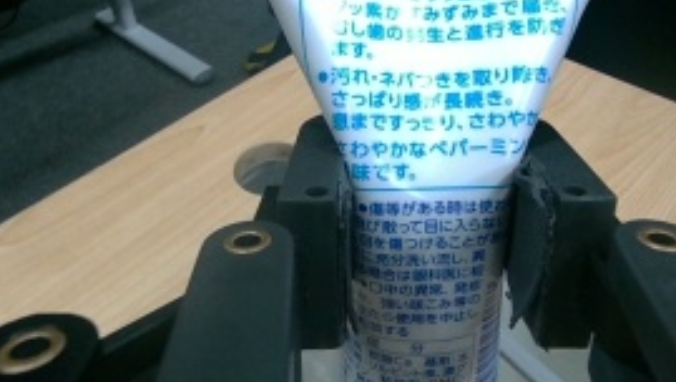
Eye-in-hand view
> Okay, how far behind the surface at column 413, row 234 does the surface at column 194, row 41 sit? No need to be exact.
157 centimeters
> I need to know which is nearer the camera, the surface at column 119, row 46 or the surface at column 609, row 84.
the surface at column 609, row 84
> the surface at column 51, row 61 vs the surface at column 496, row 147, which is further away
the surface at column 51, row 61
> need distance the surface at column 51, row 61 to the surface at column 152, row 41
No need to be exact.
28 centimeters
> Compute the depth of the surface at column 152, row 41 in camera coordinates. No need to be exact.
159 centimeters
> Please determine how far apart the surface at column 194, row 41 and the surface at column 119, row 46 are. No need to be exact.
21 centimeters
